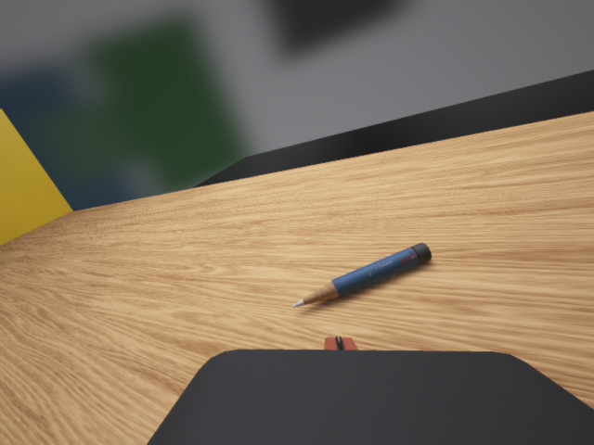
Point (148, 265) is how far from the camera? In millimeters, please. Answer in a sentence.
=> I'd say 366 millimeters.
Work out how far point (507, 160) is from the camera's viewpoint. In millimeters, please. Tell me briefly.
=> 283 millimeters from the camera.
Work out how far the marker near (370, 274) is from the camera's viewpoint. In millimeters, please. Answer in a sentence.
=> It's 189 millimeters away.
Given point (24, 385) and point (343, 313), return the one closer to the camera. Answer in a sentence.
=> It's point (343, 313).
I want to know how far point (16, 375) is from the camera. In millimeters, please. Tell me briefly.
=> 249 millimeters, roughly.
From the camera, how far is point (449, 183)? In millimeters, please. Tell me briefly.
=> Close to 283 millimeters.
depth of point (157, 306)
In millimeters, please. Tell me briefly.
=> About 269 millimeters.
